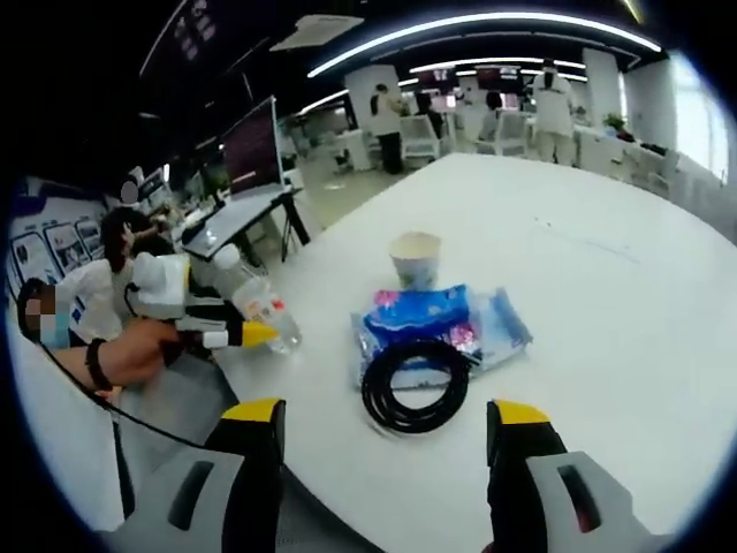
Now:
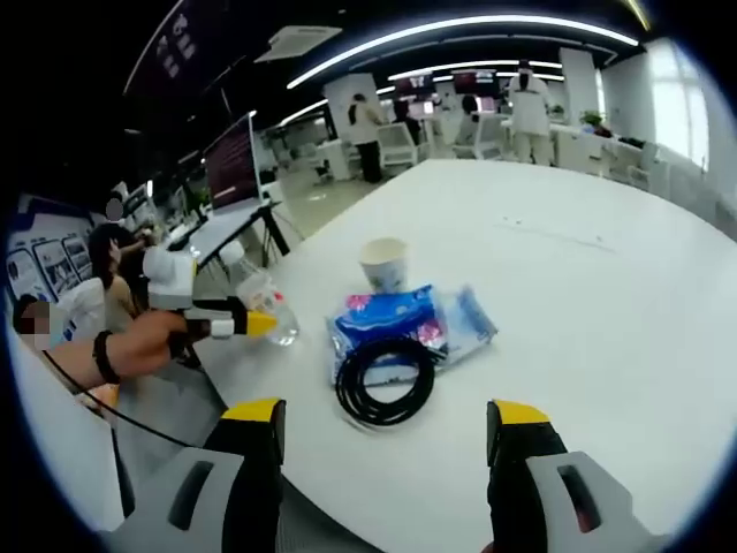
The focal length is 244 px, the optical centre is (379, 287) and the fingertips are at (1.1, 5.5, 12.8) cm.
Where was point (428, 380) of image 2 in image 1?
[461, 386]
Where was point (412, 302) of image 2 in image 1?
[445, 302]
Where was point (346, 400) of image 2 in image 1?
[371, 404]
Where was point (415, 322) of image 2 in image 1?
[448, 324]
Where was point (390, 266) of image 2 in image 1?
[424, 262]
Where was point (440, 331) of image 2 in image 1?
[474, 335]
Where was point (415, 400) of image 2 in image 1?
[446, 407]
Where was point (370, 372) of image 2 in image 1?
[398, 375]
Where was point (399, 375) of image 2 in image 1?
[429, 379]
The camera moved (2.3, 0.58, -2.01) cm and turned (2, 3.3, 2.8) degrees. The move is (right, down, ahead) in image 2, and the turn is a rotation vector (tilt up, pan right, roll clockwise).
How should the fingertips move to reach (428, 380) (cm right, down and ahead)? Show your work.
In image 1: (461, 386)
Lens distortion: too large to triangulate
Depth by eye ≈ 24.0 cm
Right of the camera ≈ 5.1 cm
Down from the camera ≈ 9.8 cm
Offset = (right, down, depth) - fingertips = (5.1, 9.8, 24.0) - (1.1, 5.5, 12.8) = (4.0, 4.3, 11.2) cm
Between the fingers? no
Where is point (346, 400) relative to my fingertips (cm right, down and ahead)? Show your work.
In image 1: (371, 404)
Lens distortion: too large to triangulate
Depth by eye ≈ 25.1 cm
Right of the camera ≈ -3.8 cm
Down from the camera ≈ 12.6 cm
Offset = (right, down, depth) - fingertips = (-3.8, 12.6, 25.1) - (1.1, 5.5, 12.8) = (-4.9, 7.1, 12.3) cm
Between the fingers? no
